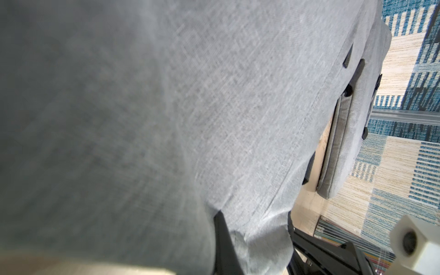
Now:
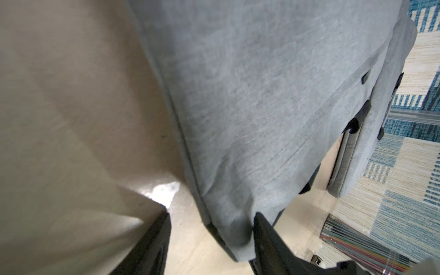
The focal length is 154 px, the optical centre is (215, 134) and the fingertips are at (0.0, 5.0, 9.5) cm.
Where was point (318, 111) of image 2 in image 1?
[306, 115]
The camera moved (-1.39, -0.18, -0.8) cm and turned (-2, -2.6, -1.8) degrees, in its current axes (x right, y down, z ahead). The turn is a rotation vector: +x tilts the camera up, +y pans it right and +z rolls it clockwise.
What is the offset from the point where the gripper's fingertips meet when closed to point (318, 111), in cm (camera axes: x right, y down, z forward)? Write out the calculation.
Same point in image 1: (306, 115)
Lens distortion: small
Without the rotation = (306, 115) rotated by (2, 2.6, 1.8) degrees = (317, 112)
Parallax in x = 317 − 318 = -1 px, too small to triangulate
Depth ≈ 13.0 cm
Right of the camera = (x − centre x) × depth ÷ focal length = (318 − 215) × 13.0 ÷ 154 = 8.7 cm
Down from the camera = (y − centre y) × depth ÷ focal length = (111 − 134) × 13.0 ÷ 154 = -1.9 cm
From the fingertips = (right, down, depth) − fingertips = (8.7, -1.9, 13.0) − (0.0, 5.0, 9.5) = (8.7, -6.9, 3.5) cm
If I closed now, would that point be between the fingertips? no
